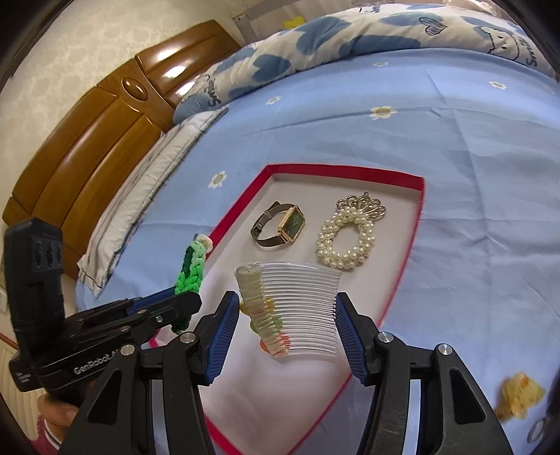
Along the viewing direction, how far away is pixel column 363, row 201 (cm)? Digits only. 20.8
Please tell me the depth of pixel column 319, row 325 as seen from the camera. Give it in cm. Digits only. 13.7
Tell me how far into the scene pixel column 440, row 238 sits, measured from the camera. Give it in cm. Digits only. 15.4
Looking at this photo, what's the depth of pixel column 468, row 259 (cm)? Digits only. 13.2
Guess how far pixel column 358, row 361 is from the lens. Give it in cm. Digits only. 7.3
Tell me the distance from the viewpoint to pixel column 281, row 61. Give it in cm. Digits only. 55.8
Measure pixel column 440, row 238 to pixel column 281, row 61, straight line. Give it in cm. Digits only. 75.4
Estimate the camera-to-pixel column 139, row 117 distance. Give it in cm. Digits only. 73.9
